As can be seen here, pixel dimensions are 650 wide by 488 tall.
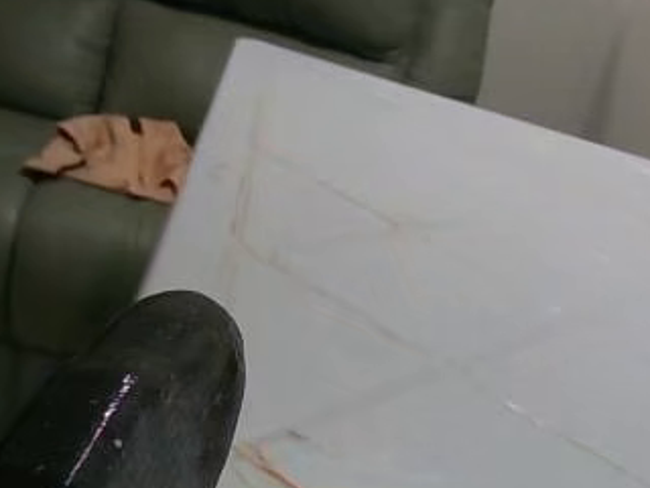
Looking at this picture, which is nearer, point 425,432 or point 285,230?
point 425,432

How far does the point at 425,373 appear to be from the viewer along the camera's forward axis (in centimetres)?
33.3

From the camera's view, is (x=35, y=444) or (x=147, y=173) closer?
(x=35, y=444)

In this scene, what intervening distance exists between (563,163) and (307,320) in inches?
17.31

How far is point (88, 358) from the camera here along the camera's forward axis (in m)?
0.082

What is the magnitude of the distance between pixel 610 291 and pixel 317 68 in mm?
370

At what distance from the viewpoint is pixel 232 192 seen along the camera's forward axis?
1.476 feet

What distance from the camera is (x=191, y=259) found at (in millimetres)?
369

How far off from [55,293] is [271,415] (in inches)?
27.73

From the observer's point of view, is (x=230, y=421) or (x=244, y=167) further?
(x=244, y=167)

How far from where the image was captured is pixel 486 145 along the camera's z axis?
2.280 feet

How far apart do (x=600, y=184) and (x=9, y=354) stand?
2.282ft

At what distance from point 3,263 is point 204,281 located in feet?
2.106

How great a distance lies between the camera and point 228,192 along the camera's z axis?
448 mm

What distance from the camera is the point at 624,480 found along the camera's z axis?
297mm

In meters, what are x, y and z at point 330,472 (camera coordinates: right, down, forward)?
(0.002, 0.074, 0.263)

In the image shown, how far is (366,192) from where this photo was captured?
508 millimetres

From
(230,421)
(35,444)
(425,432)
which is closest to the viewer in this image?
(35,444)

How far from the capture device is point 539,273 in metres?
0.464

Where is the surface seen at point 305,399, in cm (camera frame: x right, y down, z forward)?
(-0.7, 5.6, 29.6)

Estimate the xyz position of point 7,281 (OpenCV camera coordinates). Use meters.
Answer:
(-0.339, 0.042, 0.933)

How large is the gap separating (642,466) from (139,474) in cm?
28.4

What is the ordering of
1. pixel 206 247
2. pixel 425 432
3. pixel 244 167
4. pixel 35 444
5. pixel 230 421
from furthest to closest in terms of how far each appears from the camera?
pixel 244 167, pixel 206 247, pixel 425 432, pixel 230 421, pixel 35 444
